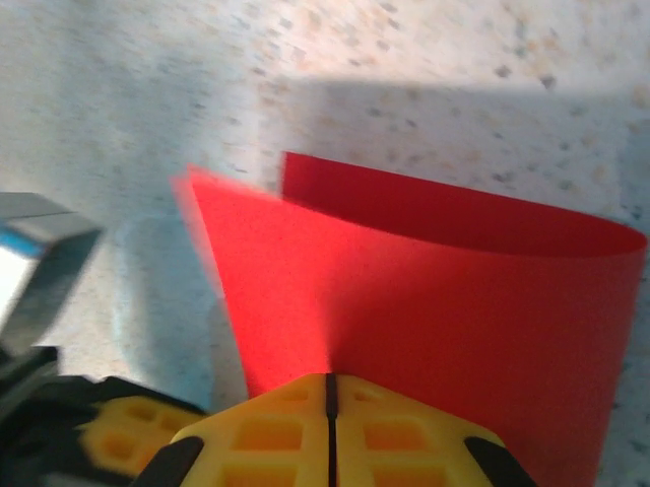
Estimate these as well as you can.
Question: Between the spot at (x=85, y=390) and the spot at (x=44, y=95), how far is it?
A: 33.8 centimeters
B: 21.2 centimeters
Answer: B

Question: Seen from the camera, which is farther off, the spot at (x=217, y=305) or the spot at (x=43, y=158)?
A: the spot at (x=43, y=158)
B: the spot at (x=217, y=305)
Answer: A

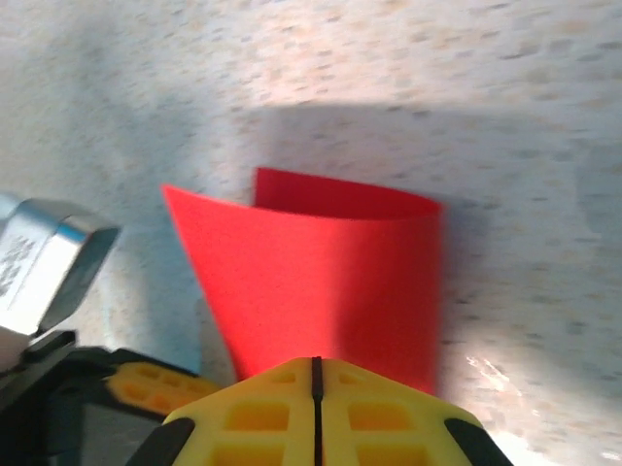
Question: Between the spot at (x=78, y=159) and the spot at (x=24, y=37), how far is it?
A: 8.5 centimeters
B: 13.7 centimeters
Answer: B

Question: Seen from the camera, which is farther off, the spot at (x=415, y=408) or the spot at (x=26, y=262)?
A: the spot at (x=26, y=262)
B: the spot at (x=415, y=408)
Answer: A

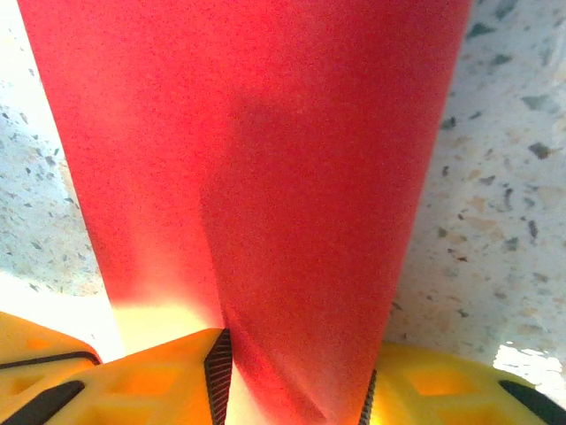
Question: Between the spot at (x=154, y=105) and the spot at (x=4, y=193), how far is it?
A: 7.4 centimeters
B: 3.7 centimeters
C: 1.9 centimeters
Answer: A

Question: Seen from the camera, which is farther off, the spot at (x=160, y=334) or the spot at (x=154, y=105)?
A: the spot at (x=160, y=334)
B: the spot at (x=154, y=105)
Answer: A

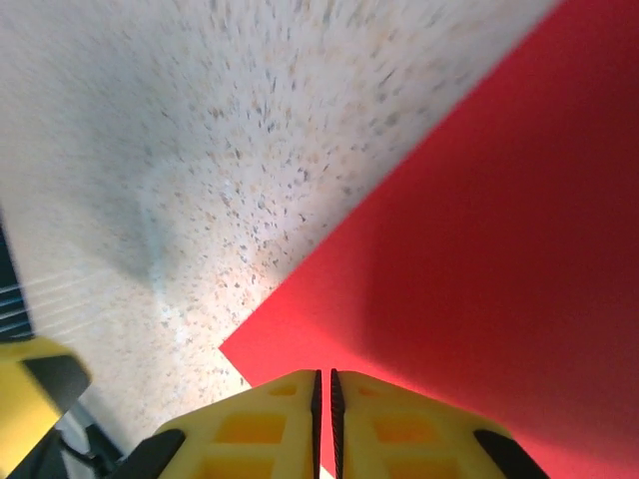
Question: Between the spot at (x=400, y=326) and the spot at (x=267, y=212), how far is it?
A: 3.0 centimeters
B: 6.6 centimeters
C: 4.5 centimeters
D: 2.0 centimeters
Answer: B

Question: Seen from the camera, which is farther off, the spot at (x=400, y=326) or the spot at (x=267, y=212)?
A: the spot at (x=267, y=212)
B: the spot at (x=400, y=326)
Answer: A

